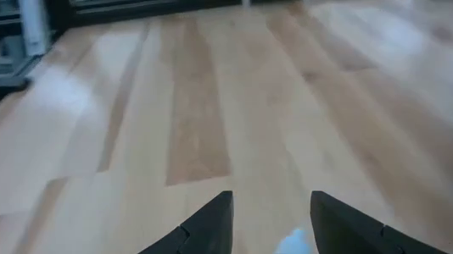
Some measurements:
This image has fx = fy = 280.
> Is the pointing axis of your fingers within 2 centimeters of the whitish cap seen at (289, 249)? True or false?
False.
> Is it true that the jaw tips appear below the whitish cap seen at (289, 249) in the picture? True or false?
False.
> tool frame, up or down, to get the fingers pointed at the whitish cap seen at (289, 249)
Down.
